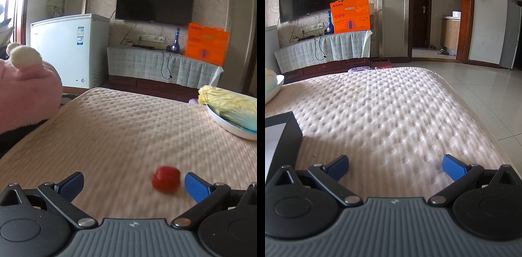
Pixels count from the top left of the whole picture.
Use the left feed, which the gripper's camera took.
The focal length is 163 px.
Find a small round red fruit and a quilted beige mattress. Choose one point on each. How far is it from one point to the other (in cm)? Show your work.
Small round red fruit: pixel (166, 179), depth ≈ 18.9 cm
Quilted beige mattress: pixel (126, 134), depth ≈ 29.0 cm
Gap in the image plane ≈ 7.6 cm
Depth gap = 29.0 - 18.9 = 10.1 cm
Total distance = √(gap in the image plane² + depth gap²) = √(7.6² + 10.1²) = 12.6 cm
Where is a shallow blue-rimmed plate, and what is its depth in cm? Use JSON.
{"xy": [242, 132], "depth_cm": 30.7}
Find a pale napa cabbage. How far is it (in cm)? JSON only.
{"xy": [233, 107], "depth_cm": 33.8}
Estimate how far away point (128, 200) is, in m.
0.18
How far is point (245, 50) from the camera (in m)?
1.49
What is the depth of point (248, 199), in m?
0.07
